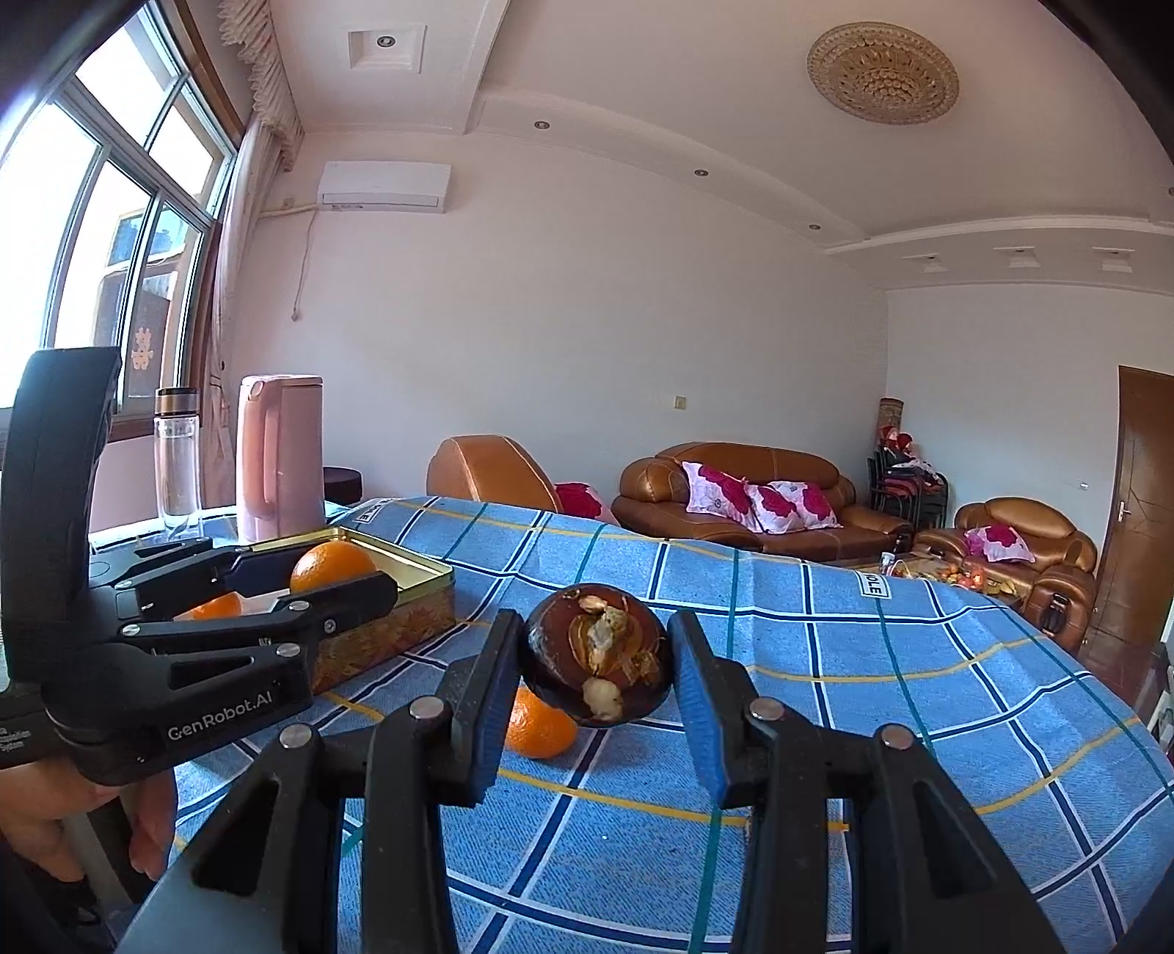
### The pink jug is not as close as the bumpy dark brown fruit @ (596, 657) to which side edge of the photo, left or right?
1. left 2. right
2.

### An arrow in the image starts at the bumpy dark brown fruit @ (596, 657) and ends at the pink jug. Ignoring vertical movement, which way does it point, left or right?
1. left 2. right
1.

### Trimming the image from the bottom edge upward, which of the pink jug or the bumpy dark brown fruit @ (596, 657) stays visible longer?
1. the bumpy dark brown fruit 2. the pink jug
2.

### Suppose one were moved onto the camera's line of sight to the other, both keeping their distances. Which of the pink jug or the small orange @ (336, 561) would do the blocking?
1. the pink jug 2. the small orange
2.

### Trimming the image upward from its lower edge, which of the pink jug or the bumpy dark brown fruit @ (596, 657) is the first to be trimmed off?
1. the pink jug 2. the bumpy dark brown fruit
2.

